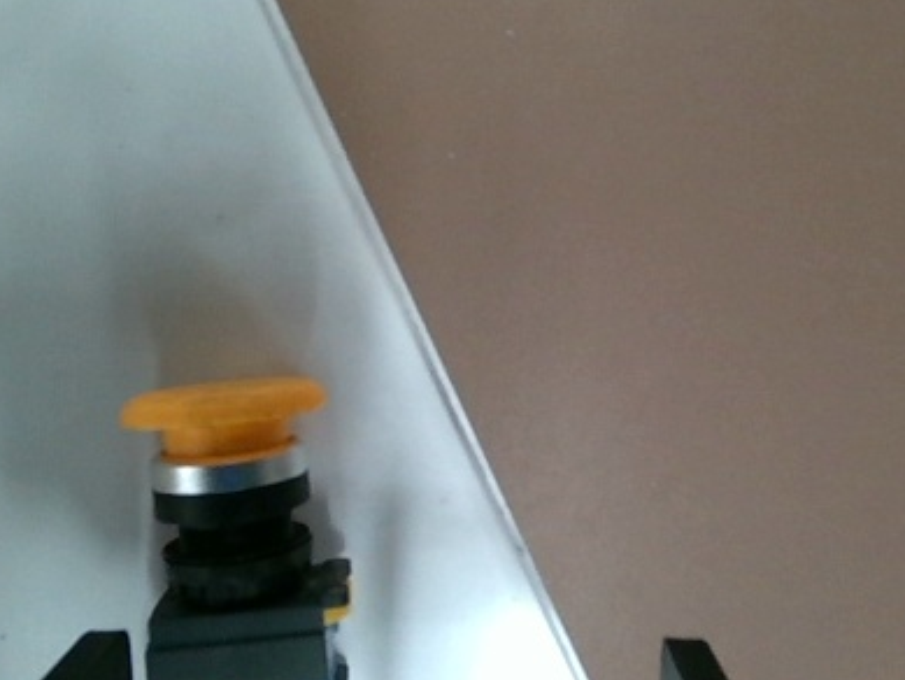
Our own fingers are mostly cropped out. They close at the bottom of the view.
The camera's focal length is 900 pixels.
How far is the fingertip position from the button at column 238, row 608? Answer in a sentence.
Distance is 3.3 centimeters.
